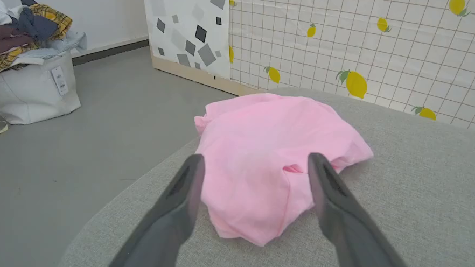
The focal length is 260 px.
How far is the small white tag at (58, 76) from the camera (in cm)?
101.1
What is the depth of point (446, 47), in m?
0.77
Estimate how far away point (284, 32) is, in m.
1.02
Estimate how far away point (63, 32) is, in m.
1.02
